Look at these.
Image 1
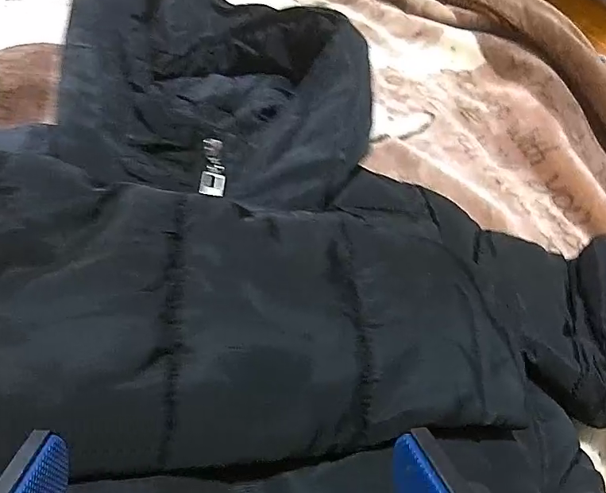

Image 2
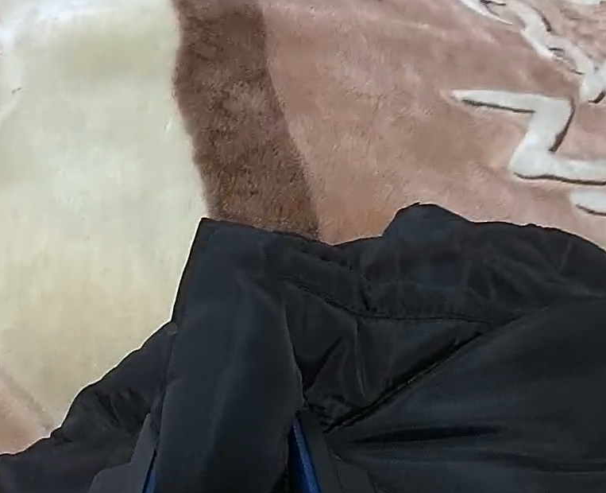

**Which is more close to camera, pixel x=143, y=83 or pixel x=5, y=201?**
Pixel x=5, y=201.

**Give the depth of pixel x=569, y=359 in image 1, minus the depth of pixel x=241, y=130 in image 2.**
4.9 centimeters.

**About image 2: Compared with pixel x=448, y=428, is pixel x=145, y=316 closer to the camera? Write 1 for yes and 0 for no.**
0

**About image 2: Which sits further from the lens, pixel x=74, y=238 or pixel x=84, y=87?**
Pixel x=84, y=87.

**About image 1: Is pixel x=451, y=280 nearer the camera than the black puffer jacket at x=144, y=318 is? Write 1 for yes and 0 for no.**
0

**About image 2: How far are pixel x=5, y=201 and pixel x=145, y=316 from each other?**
8.8 centimeters.

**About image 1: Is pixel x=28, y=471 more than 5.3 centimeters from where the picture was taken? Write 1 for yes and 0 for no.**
1

